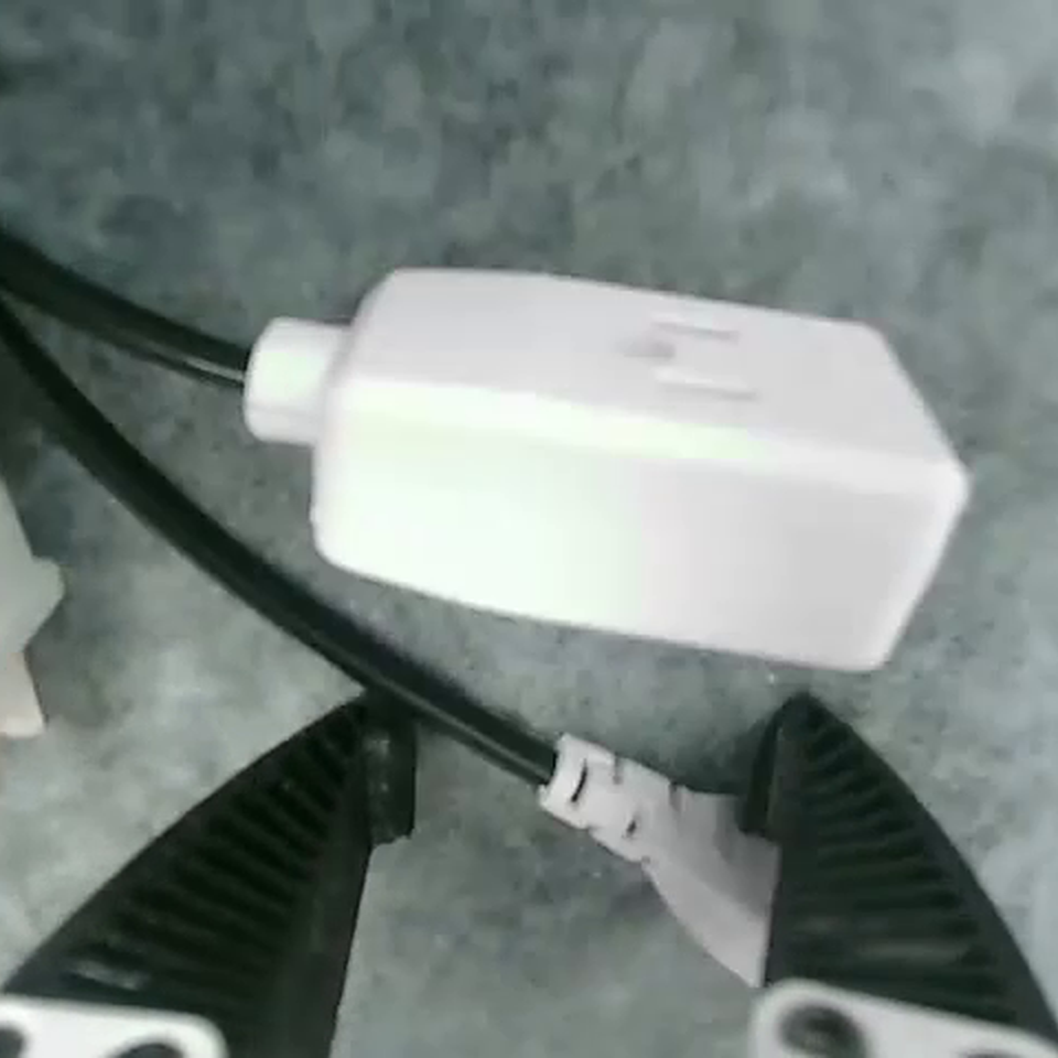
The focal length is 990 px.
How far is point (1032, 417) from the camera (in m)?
0.101
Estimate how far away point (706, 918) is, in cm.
11.9
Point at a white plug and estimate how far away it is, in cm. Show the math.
Position in the image: (609, 457)
Edge pixels: (247, 396), (958, 514)
Size in pixels = √((958 − 247)² + (514 − 396)²) = 721 px
Physical size ≈ 5.6 cm
Distance from the camera = focal length × physical size / size in pixels = 990 × 5.6 / 721 = 7.7 cm
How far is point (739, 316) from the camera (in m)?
0.091
